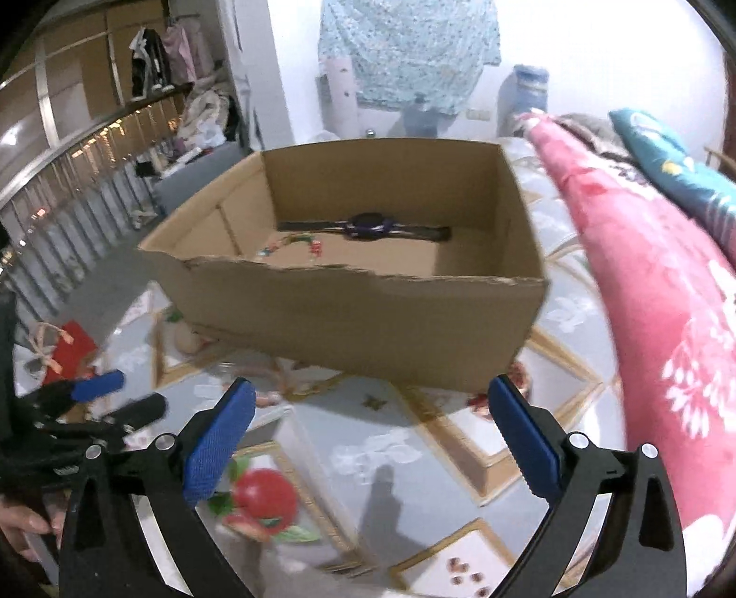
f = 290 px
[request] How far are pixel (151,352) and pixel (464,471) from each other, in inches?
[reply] They're about 12.6 in apart.
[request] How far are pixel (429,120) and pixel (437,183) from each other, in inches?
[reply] They're about 74.1 in apart.
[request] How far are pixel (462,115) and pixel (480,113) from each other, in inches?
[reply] They're about 5.1 in apart.
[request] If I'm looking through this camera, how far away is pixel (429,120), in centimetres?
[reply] The depth is 173.6 cm.
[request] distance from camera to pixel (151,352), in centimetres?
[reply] I'd say 25.1 cm.
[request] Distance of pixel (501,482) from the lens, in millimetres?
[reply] Looks like 141 mm.
